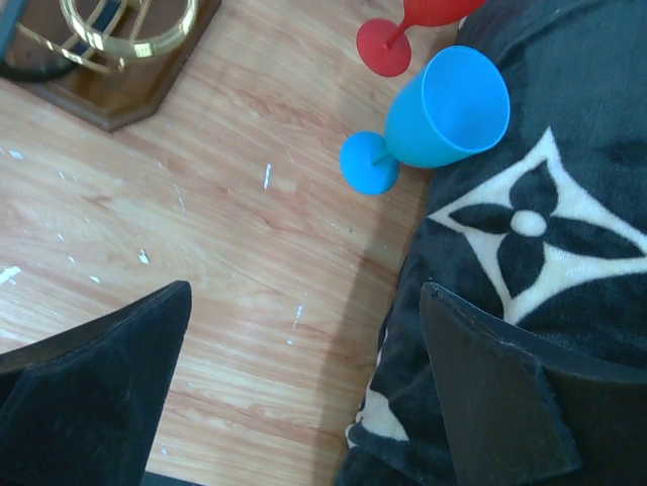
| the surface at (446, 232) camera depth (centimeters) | 34.0 |
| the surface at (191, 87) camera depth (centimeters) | 39.2 |
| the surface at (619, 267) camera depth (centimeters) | 23.5 |
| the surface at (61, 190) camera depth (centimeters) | 34.3 |
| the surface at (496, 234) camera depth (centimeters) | 29.0 |
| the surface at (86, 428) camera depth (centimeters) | 8.3 |
